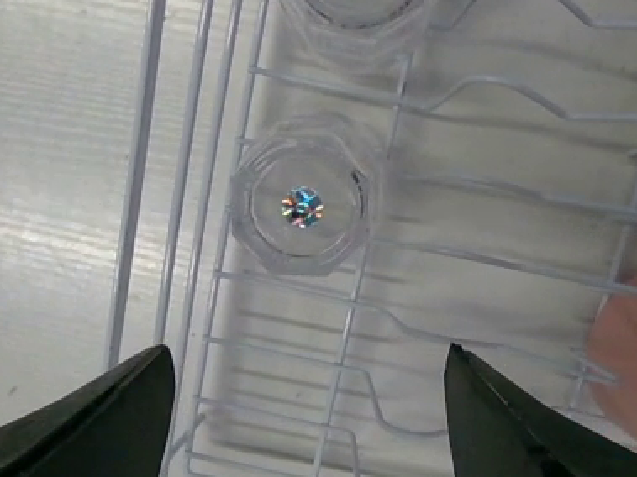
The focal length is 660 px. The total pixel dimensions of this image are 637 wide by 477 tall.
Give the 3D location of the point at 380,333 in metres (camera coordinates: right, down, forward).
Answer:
(0.030, 0.046, 0.319)

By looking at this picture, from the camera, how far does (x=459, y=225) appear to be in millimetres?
307

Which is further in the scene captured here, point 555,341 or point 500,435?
point 555,341

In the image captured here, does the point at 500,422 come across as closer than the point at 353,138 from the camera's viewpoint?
Yes

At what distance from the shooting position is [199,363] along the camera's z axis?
32.6 cm

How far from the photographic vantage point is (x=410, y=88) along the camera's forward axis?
11.64 inches

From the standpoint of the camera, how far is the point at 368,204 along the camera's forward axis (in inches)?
8.38

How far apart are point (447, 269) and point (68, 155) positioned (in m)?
0.184

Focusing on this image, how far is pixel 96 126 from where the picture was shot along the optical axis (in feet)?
1.002

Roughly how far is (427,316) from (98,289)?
0.525 feet

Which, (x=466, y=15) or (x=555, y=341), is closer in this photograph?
(x=466, y=15)

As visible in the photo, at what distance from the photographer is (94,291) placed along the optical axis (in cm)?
32.1

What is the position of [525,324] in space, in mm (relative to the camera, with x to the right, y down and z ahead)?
(100, 42, 314)

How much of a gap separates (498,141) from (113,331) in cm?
20.3

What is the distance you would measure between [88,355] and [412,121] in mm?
194

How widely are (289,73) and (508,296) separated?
0.474 feet

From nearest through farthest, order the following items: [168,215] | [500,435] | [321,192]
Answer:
[500,435]
[321,192]
[168,215]

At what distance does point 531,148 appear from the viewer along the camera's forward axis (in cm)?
29.8

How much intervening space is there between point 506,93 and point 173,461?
0.244 metres

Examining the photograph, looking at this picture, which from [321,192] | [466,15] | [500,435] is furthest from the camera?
[466,15]

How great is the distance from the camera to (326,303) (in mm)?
317

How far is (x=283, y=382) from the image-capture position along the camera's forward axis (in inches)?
12.84

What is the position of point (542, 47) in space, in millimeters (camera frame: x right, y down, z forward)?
(97, -82, 290)
